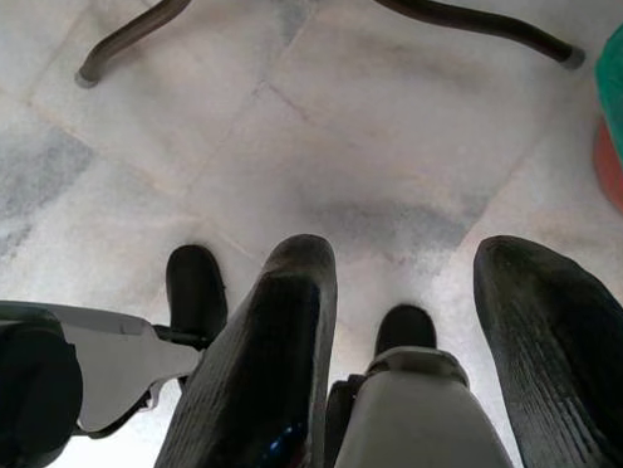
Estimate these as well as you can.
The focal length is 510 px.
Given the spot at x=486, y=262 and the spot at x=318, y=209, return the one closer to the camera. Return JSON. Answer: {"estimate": "spot at x=486, y=262"}
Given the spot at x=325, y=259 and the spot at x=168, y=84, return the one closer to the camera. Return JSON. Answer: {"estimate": "spot at x=325, y=259"}
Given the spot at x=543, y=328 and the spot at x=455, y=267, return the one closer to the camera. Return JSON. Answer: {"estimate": "spot at x=543, y=328"}
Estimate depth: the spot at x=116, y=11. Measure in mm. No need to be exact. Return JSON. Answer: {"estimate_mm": 711}
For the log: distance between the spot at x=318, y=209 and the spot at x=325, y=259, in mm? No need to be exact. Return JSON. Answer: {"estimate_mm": 556}
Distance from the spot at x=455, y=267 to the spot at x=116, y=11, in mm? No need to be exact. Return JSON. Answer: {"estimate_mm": 579}
